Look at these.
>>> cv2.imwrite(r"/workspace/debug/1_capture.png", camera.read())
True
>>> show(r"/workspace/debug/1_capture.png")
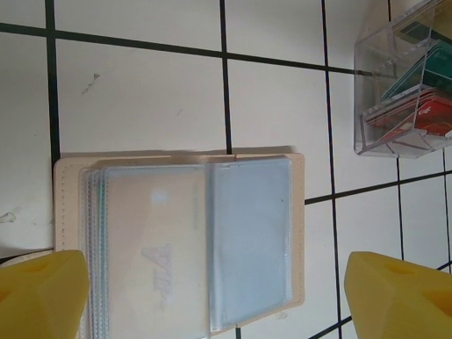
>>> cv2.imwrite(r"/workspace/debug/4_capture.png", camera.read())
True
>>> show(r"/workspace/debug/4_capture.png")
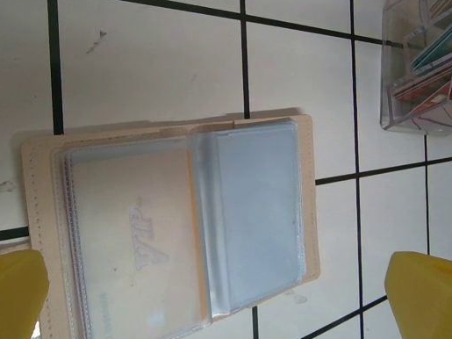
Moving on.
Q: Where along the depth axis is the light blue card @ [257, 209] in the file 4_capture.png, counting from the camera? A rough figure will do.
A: around 191 mm
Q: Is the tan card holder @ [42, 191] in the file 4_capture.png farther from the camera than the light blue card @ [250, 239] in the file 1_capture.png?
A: no
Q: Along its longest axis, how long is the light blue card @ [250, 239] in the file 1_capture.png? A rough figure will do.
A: around 97 mm
